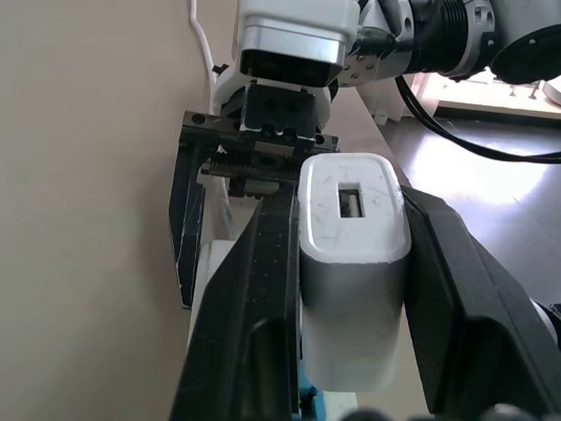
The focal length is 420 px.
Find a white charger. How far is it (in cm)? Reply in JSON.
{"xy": [353, 278], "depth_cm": 7.9}
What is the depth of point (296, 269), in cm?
6.7
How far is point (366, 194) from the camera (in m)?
0.090
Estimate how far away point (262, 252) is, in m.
0.069
